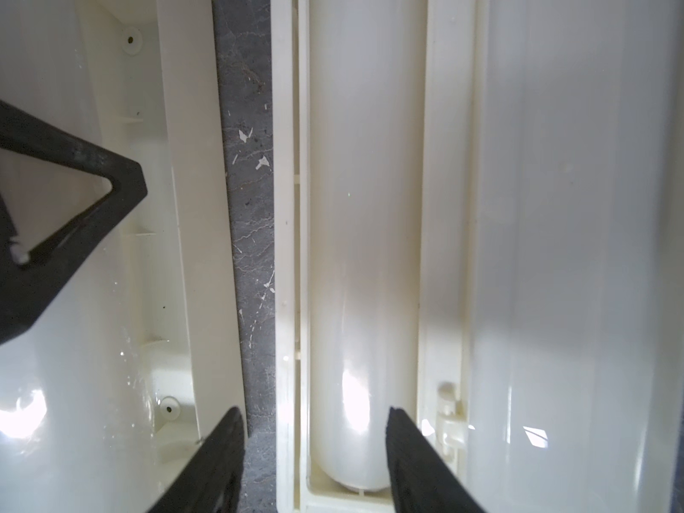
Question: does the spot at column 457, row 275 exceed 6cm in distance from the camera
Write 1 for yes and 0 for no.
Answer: 1

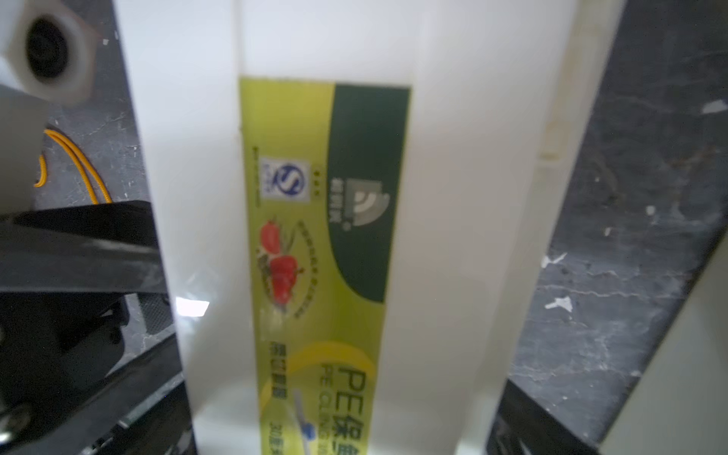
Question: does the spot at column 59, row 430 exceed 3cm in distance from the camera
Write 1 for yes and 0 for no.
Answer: 1

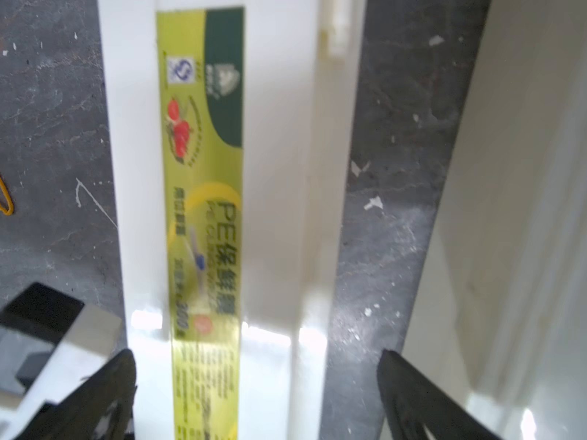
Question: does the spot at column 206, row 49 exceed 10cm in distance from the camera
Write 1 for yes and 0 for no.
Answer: 0

